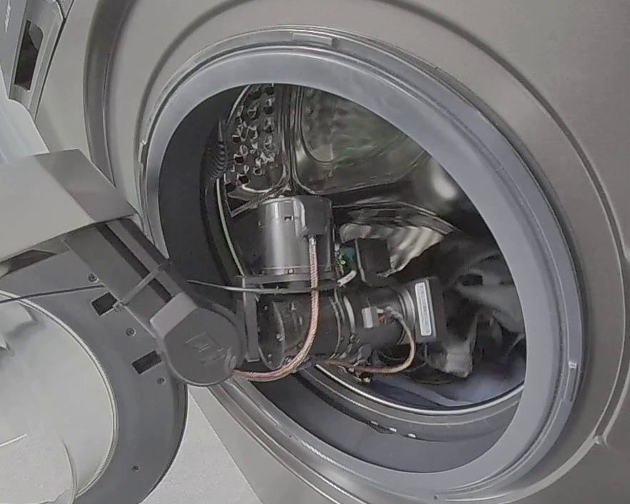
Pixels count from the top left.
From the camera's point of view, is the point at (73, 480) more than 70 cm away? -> No.
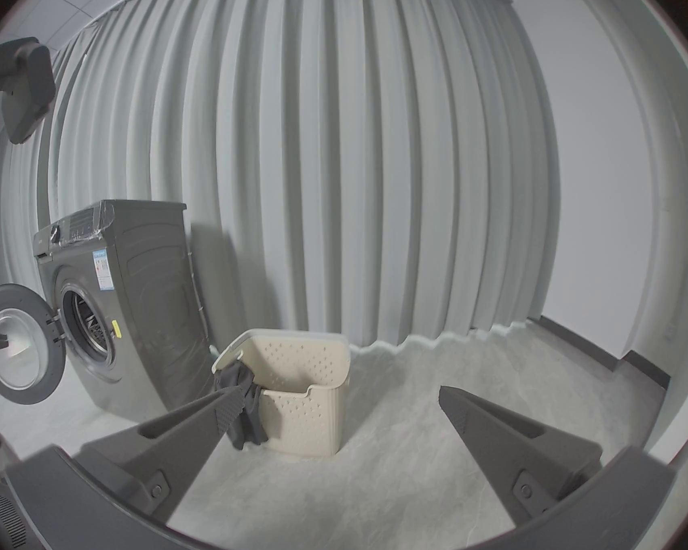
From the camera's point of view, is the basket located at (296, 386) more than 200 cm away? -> No.
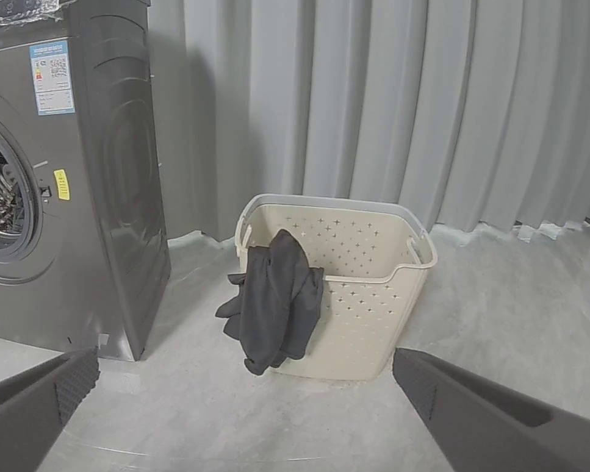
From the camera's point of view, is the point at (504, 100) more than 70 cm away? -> Yes.
